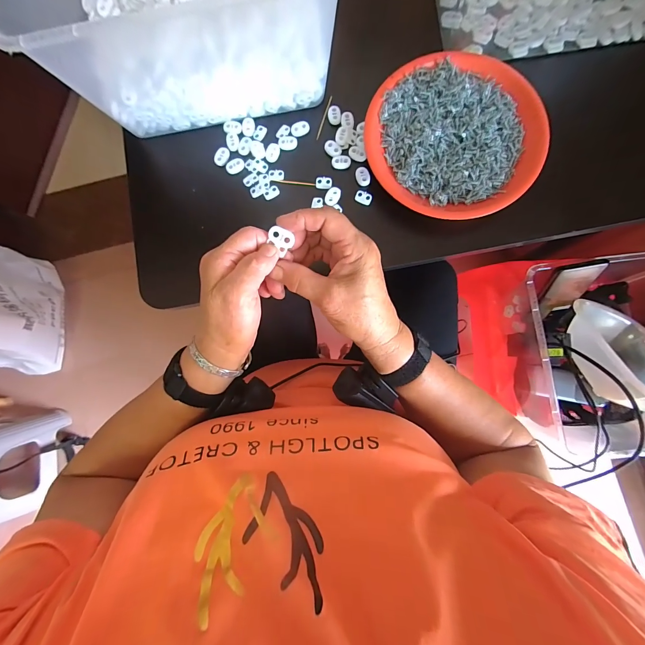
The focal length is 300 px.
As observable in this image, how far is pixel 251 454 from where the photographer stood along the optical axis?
0.728 feet

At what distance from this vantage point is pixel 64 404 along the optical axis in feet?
3.970

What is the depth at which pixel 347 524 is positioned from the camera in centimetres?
18.4

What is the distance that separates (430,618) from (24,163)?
1776 millimetres

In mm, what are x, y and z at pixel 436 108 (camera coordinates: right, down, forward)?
(129, -242, 345)

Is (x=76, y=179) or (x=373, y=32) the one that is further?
(x=76, y=179)

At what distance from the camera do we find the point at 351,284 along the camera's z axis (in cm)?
24.7

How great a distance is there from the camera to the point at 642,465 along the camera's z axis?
3.136 ft

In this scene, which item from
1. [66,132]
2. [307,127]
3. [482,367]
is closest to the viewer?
[307,127]

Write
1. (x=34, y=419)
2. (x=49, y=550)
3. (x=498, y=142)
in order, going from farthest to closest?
(x=34, y=419), (x=498, y=142), (x=49, y=550)

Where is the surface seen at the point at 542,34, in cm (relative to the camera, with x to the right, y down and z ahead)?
(26.2, -34.4, 36.4)

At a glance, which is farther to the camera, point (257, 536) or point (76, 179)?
point (76, 179)

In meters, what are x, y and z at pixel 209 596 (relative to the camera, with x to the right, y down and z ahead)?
(-0.058, 0.142, 0.158)

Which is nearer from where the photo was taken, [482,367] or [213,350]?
[213,350]

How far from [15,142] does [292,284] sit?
157.1cm

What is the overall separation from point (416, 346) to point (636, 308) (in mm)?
626

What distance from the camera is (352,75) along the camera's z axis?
0.518 metres

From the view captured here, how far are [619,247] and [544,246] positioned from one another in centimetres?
15.2

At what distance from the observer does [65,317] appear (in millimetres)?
1143

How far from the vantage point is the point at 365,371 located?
0.301 m

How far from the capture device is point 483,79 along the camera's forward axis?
34.7 centimetres

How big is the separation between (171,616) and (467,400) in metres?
0.274

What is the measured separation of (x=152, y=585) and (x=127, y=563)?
0.81 inches
